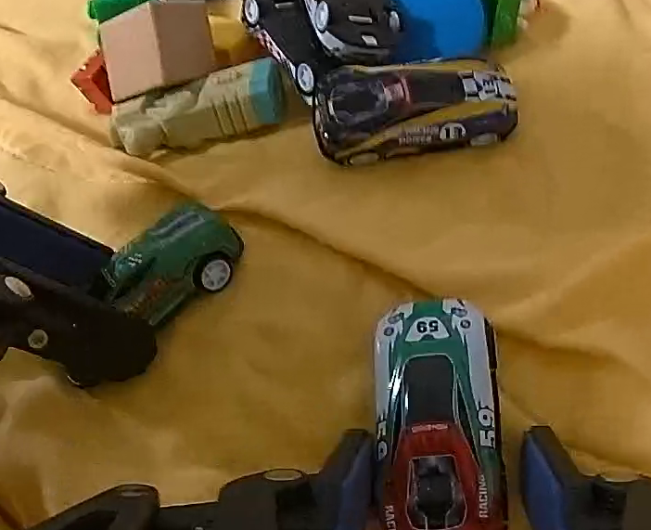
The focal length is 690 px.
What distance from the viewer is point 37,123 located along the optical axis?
25.9 cm

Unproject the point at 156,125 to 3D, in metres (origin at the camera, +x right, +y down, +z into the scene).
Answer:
(-0.059, -0.048, 0.232)

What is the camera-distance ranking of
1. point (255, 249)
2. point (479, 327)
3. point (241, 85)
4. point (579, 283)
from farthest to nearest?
point (241, 85), point (255, 249), point (579, 283), point (479, 327)

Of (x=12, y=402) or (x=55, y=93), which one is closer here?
(x=12, y=402)

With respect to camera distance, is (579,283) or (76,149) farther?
(76,149)

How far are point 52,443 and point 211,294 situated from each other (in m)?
0.063

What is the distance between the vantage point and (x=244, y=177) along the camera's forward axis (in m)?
0.224

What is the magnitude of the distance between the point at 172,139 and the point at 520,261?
12.6 centimetres

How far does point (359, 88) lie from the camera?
206 millimetres

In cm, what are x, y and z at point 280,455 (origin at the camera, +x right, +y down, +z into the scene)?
(-1.2, 4.7, 16.9)

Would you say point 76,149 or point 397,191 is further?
point 76,149

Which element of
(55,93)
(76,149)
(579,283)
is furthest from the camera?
(55,93)

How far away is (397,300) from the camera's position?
18.8 cm

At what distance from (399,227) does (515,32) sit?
9.4 cm

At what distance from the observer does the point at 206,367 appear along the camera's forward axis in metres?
0.187

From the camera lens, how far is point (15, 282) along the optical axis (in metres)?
0.146

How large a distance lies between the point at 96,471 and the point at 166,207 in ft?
0.295

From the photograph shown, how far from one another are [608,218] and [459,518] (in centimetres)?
10.2

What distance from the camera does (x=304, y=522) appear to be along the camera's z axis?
0.094 m

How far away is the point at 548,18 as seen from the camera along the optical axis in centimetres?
24.1

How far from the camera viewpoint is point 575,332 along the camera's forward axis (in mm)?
167

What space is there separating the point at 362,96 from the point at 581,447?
119 mm

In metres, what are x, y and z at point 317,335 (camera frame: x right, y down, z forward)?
(-0.002, 0.019, 0.186)
